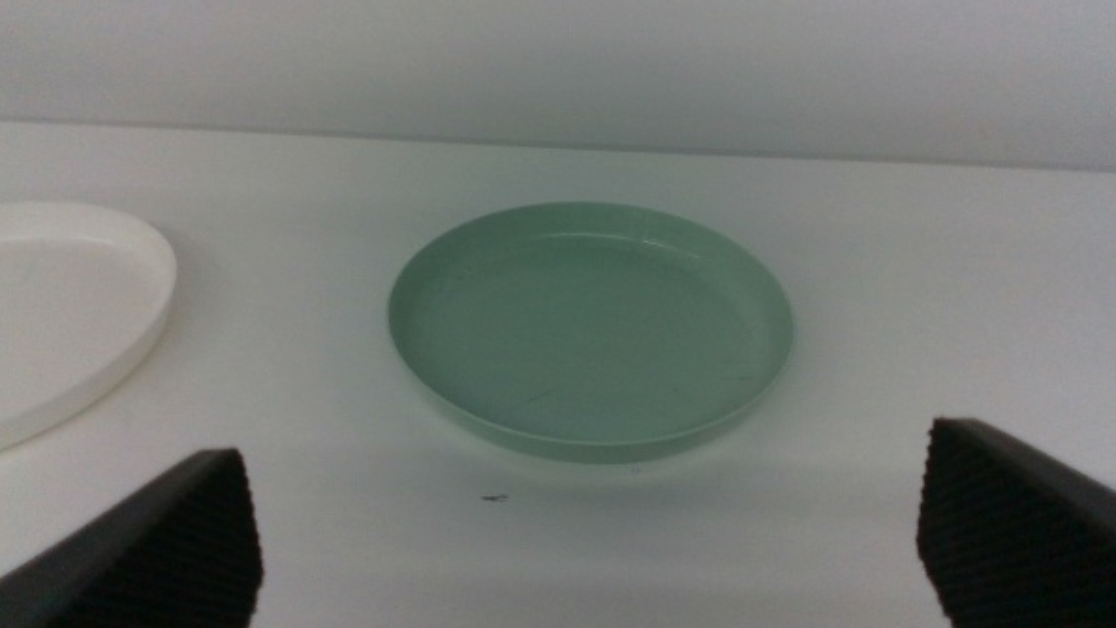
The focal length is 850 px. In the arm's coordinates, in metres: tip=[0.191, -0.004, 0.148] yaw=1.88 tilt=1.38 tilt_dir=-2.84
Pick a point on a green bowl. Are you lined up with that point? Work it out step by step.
Green bowl: pixel (590, 324)
Spot straight below the gripper: below the image
Error right in the image ~ 0.017 m
Error up in the image ~ 0.263 m
Image right, in the arm's axes = (cos(yaw), sin(yaw)) = (cos(1.88), sin(1.88)) = (-0.304, 0.953)
Image up, in the arm's axes = (-sin(yaw), cos(yaw)) = (-0.953, -0.304)
Move = error right * image right + error up * image up = 0.017 * (-0.304, 0.953) + 0.263 * (-0.953, -0.304) = (-0.256, -0.064) m
Target = tip + move = (0.191, -0.004) + (-0.256, -0.064) = (-0.065, -0.068) m
Distance to move = sqrt((-0.256)**2 + (-0.064)**2) = 0.264 m
Lined up (within 0.02 m)? 0.264 >= 0.02, so no
